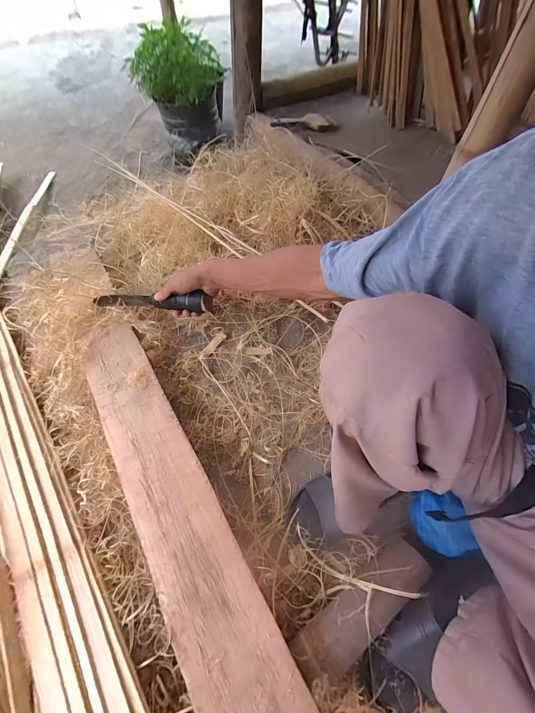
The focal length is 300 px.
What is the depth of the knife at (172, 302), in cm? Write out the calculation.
Opposite edges: (93, 302), (213, 302)
Real size across the line of sight ~ 25.7 cm
Size in pixels = 213 - 93 = 120 px
Depth = focal length * real size / size in pixels = 300 * 25.7 / 120 = 64.2 cm
